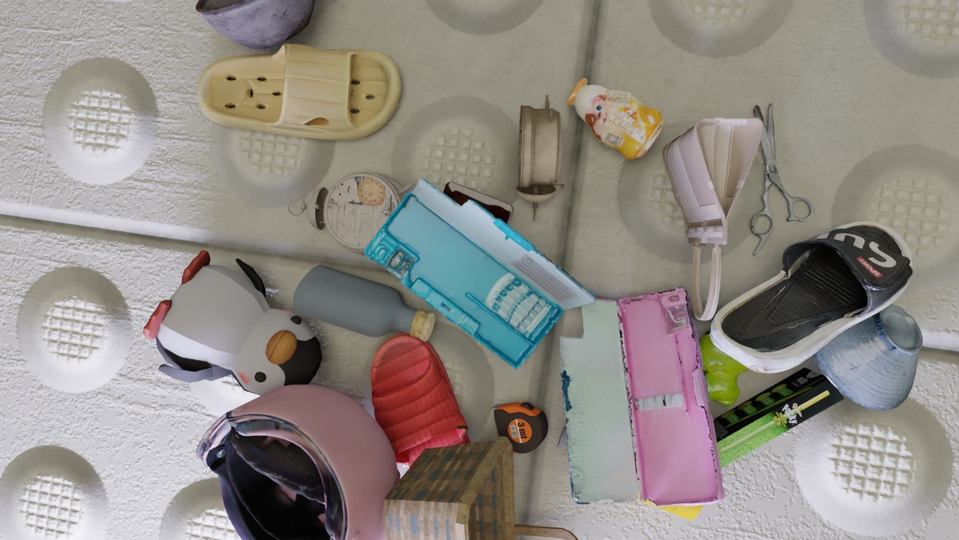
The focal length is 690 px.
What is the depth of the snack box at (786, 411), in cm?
75.5
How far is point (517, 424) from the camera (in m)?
0.795
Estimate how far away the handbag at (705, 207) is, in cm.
72.0
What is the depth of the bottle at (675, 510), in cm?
78.0
